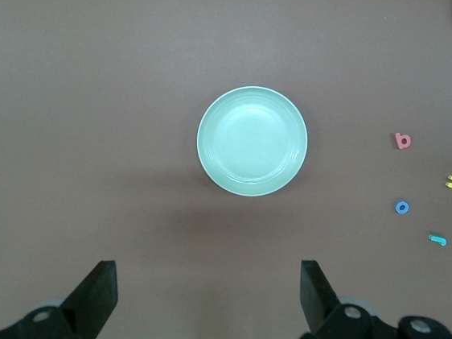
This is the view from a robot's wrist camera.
(1) Robot, how far forward along the gripper's axis is the green plate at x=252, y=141 from your fingertips? Round it. Say it as you would aloud.
Solution: Forty-two centimetres.
(2) Measure the sideways offset of the green plate from the jaws. Round it. Say it as you would aloud.
Solution: Five centimetres right.
(3) What's the image-vertical offset of the green plate from the gripper's line in the wrist camera? Round it. Say it as you would aloud.
Solution: Four centimetres up.
